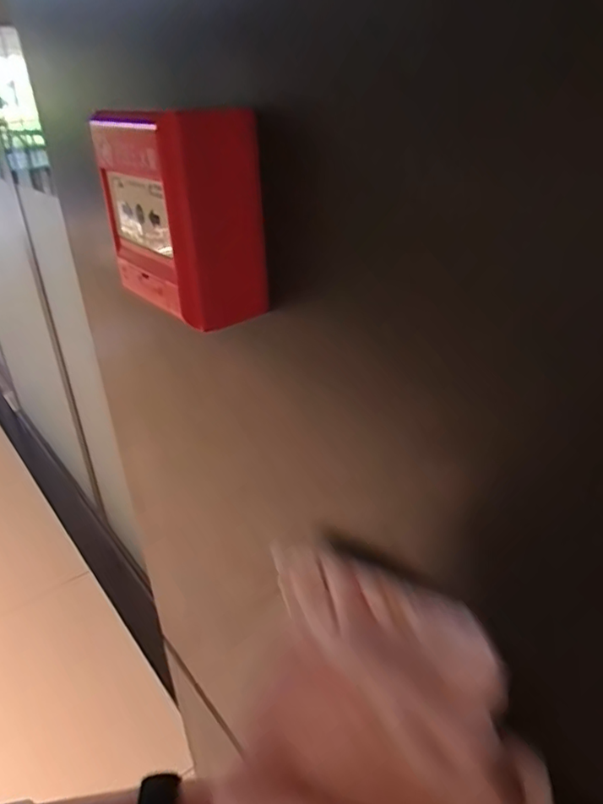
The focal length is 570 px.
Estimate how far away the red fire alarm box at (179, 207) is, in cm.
28.4
